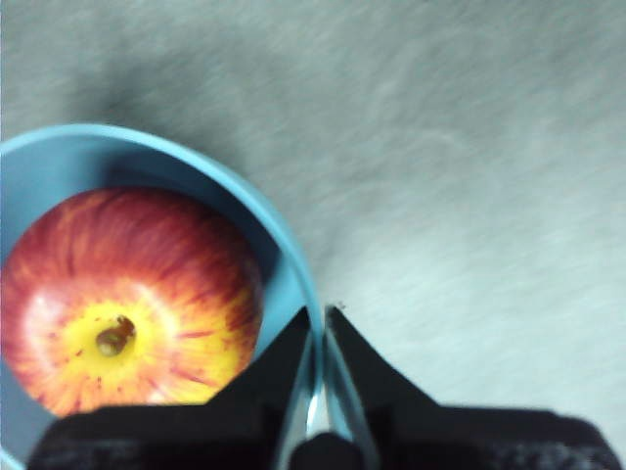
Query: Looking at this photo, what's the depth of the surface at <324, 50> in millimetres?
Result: 157 millimetres
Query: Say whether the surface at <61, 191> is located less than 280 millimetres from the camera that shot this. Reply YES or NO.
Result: YES
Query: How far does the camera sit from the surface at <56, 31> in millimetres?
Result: 171 millimetres
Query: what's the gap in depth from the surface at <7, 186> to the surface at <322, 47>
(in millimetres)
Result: 30 millimetres
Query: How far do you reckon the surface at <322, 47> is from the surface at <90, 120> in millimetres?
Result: 97 millimetres
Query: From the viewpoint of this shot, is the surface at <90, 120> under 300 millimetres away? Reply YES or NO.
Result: YES
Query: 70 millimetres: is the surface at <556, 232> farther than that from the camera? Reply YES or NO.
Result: YES
